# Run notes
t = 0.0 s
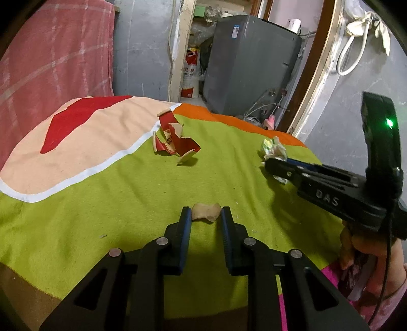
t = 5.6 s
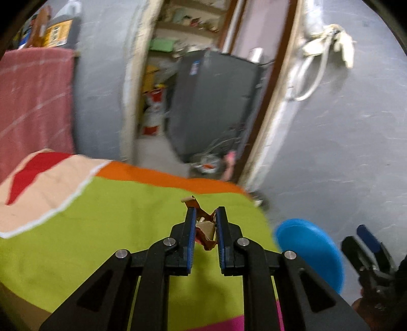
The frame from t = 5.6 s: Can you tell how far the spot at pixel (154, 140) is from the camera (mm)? 1406
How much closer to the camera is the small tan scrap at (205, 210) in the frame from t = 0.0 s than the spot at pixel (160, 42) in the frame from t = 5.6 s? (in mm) 1007
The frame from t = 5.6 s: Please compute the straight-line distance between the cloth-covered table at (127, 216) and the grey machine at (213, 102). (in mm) 964
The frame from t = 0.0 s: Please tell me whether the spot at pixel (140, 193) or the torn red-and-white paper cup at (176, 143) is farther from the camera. torn red-and-white paper cup at (176, 143)
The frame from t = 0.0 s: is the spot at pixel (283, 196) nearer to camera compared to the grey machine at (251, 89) Yes.
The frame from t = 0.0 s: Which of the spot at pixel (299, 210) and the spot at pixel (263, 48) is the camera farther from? spot at pixel (263, 48)
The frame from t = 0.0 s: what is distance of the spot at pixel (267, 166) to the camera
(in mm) 178
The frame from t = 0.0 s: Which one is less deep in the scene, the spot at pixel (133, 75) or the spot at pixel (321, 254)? spot at pixel (321, 254)
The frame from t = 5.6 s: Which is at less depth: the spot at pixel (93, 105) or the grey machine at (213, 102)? spot at pixel (93, 105)
